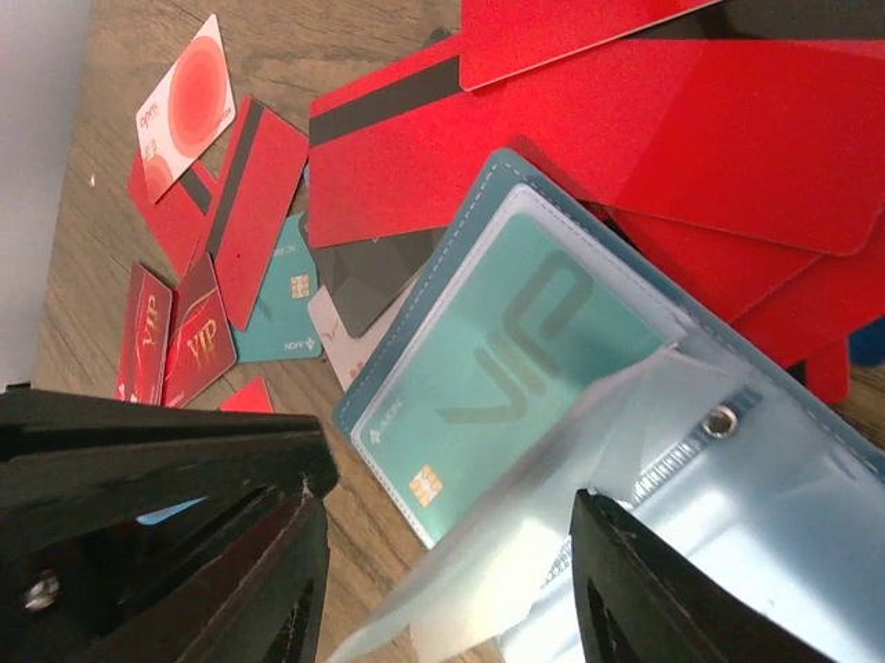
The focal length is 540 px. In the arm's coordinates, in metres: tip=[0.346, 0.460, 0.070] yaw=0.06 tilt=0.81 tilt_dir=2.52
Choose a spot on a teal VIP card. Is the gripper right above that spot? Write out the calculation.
Teal VIP card: pixel (515, 328)
Going straight down, the gripper lands at: (572, 477)
Error right in the picture ≈ -0.010 m
Error up in the picture ≈ 0.037 m
Picture right, in the arm's axes = (cos(yaw), sin(yaw)) = (cos(0.06), sin(0.06)) = (0.998, 0.060)
Picture up, in the arm's axes = (-sin(yaw), cos(yaw)) = (-0.060, 0.998)
Move = error right * picture right + error up * picture up = -0.010 * (0.998, 0.060) + 0.037 * (-0.060, 0.998) = (-0.012, 0.036) m
Target = tip + move = (0.346, 0.460) + (-0.012, 0.036) = (0.334, 0.496) m
Length of the move = sqrt((-0.012)^2 + 0.036^2) = 0.038 m
Lined up (within 0.02 m)? 0.038 >= 0.02, so no
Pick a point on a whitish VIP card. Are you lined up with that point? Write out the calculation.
Whitish VIP card: pixel (188, 109)
Going straight down, the gripper lands at: (572, 477)
Error right in the picture ≈ -0.192 m
Error up in the picture ≈ 0.145 m
Picture right, in the arm's axes = (cos(yaw), sin(yaw)) = (cos(0.06), sin(0.06)) = (0.998, 0.060)
Picture up, in the arm's axes = (-sin(yaw), cos(yaw)) = (-0.060, 0.998)
Move = error right * picture right + error up * picture up = -0.192 * (0.998, 0.060) + 0.145 * (-0.060, 0.998) = (-0.200, 0.133) m
Target = tip + move = (0.346, 0.460) + (-0.200, 0.133) = (0.146, 0.593) m
Length of the move = sqrt((-0.200)^2 + 0.133^2) = 0.240 m
Lined up (within 0.02 m)? 0.240 >= 0.02, so no
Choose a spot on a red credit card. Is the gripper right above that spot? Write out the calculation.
Red credit card: pixel (201, 355)
Going straight down, the gripper lands at: (572, 477)
Error right in the picture ≈ -0.185 m
Error up in the picture ≈ 0.027 m
Picture right, in the arm's axes = (cos(yaw), sin(yaw)) = (cos(0.06), sin(0.06)) = (0.998, 0.060)
Picture up, in the arm's axes = (-sin(yaw), cos(yaw)) = (-0.060, 0.998)
Move = error right * picture right + error up * picture up = -0.185 * (0.998, 0.060) + 0.027 * (-0.060, 0.998) = (-0.186, 0.016) m
Target = tip + move = (0.346, 0.460) + (-0.186, 0.016) = (0.160, 0.476) m
Length of the move = sqrt((-0.186)^2 + 0.016^2) = 0.187 m
Lined up (within 0.02 m)? 0.187 >= 0.02, so no
